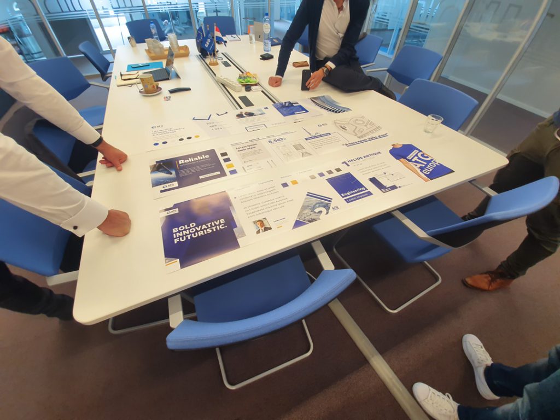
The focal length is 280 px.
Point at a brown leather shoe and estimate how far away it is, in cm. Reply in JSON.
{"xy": [488, 280], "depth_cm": 138.1}
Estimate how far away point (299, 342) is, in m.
1.24
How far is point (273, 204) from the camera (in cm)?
92.6
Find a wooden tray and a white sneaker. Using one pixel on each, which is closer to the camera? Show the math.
Wooden tray: pixel (164, 55), depth ≈ 202.8 cm
White sneaker: pixel (478, 363), depth ≈ 113.8 cm
Compare the depths: 113.8 < 202.8
Closer to the camera: white sneaker
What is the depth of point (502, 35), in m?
2.16
